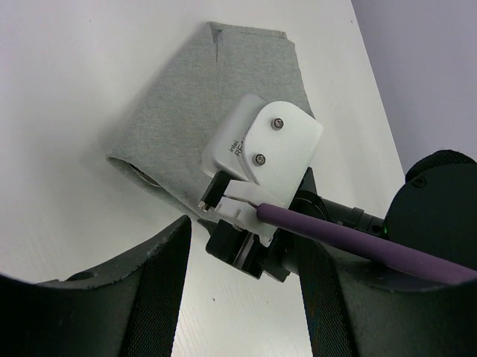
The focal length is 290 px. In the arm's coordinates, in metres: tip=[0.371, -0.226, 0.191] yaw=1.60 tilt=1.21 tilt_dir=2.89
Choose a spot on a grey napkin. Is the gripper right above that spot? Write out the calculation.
Grey napkin: pixel (229, 62)
Going straight down, the gripper lands at: (239, 216)
Offset right in the image ≈ 0.106 m, ignoring height (the point only appears left of the landing spot because of the viewpoint)
Offset up in the image ≈ 0.232 m
Image right, in the arm's axes = (cos(yaw), sin(yaw)) = (cos(1.60), sin(1.60)) = (-0.029, 1.000)
Image up, in the arm's axes = (-sin(yaw), cos(yaw)) = (-1.000, -0.029)
Move = offset right · image right + offset up · image up = 0.106 · (-0.029, 1.000) + 0.232 · (-1.000, -0.029) = (-0.235, 0.099) m
Goal = tip + move = (0.371, -0.226) + (-0.235, 0.099) = (0.136, -0.127) m
Length of the move = √((-0.235)² + 0.099²) = 0.255 m
Lined up (within 0.02 m)? 0.255 ≥ 0.02, so no
